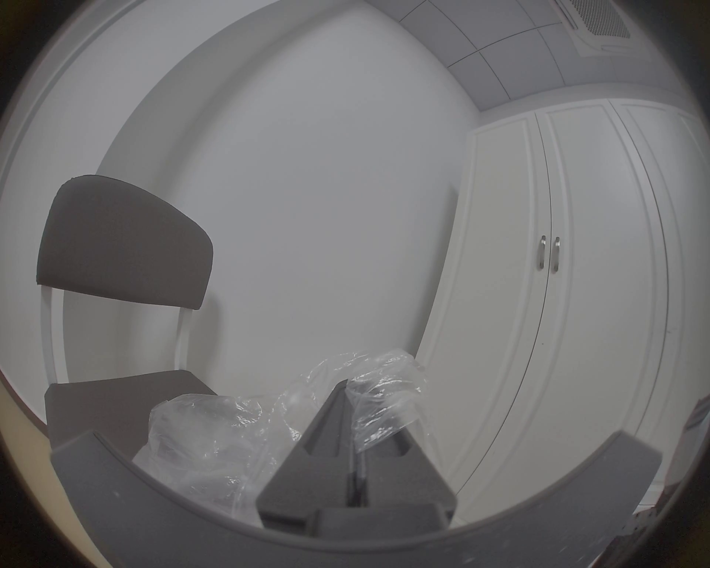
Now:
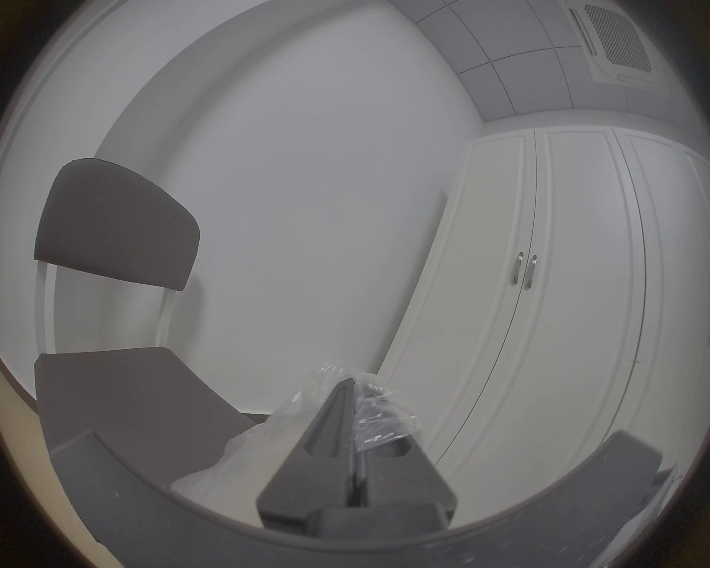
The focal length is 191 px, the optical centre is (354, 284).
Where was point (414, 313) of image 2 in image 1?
[440, 311]
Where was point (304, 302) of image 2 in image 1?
[325, 312]
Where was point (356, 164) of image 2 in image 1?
[363, 166]
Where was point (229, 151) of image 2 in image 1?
[234, 164]
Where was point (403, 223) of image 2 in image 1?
[416, 222]
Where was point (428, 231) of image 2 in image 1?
[441, 227]
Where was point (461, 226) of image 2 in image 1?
[477, 217]
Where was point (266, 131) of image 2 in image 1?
[270, 141]
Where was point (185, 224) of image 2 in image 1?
[196, 239]
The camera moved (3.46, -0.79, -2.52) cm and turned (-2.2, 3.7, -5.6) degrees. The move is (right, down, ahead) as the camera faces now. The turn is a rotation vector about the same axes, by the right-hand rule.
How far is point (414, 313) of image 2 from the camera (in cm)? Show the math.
In image 1: (440, 311)
Lens distortion: small
Without the rotation = (440, 311) rotated by (2.2, -3.7, 5.6) degrees = (423, 310)
Disparity in x = 423 - 414 = 9 px, too small to triangulate
Depth ~ 75.4 cm
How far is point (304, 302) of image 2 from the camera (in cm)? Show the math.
In image 1: (325, 312)
Lens distortion: small
Without the rotation = (325, 312) rotated by (2.2, -3.7, 5.6) degrees = (310, 301)
Disparity in x = 310 - 304 = 6 px, too small to triangulate
Depth ~ 74.7 cm
